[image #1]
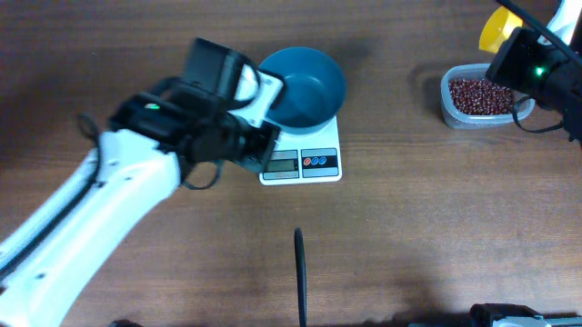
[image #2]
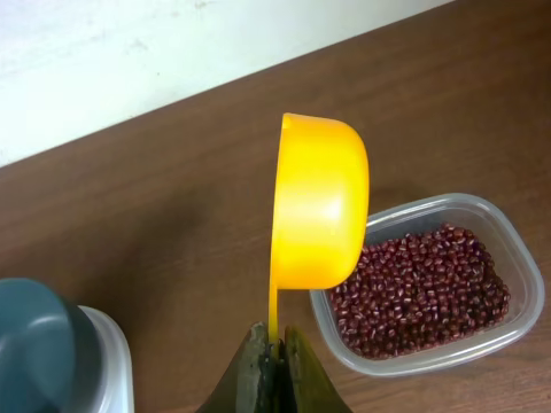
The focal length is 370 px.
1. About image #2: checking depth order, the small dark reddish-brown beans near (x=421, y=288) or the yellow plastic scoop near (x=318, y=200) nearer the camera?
The yellow plastic scoop
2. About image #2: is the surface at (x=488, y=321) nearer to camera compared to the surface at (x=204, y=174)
Yes
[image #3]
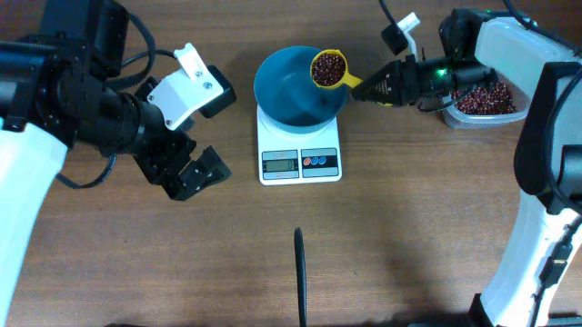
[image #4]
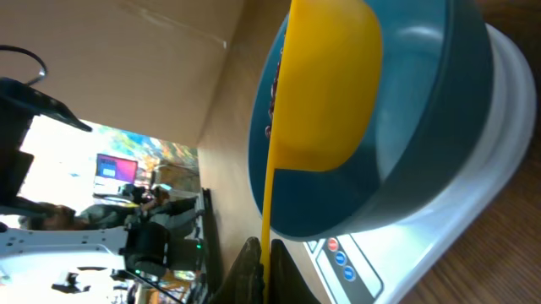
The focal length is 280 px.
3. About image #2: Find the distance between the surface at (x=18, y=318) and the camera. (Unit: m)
0.362 m
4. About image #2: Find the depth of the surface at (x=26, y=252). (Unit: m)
0.480 m
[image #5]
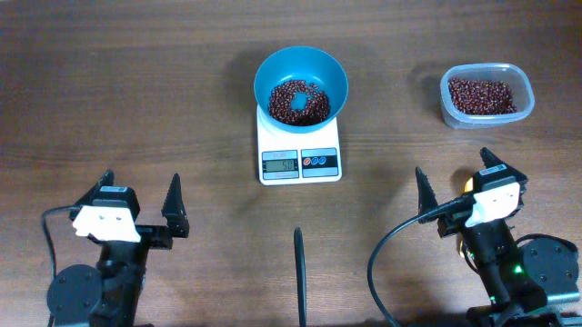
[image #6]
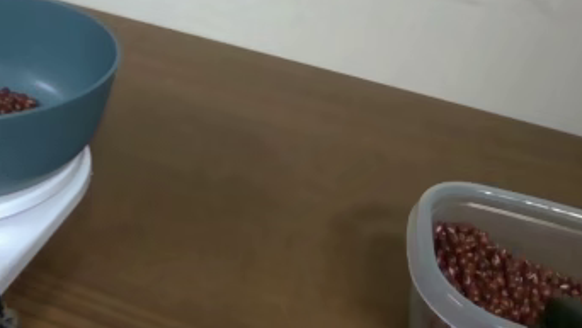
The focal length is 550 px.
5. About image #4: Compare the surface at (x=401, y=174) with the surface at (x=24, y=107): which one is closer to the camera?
The surface at (x=401, y=174)
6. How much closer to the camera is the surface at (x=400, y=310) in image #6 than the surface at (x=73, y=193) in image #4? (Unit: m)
2.030 m
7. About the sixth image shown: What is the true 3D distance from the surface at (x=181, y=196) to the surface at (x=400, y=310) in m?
0.166 m
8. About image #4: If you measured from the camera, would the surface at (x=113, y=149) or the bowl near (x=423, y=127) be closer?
The bowl near (x=423, y=127)
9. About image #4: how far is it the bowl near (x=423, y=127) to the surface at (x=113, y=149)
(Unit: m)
2.711 m
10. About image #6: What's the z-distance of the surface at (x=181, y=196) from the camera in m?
0.394 m
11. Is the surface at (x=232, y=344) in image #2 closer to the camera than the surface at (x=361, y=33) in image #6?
Yes
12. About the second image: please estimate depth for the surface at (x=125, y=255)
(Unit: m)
0.441 m
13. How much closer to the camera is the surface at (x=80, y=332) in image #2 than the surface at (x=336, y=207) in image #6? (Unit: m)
0.111 m
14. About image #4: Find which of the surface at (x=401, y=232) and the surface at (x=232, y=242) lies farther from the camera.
The surface at (x=232, y=242)
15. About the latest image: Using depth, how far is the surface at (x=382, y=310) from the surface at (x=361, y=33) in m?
0.345 m
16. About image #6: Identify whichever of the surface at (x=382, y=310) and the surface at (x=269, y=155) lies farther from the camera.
The surface at (x=269, y=155)
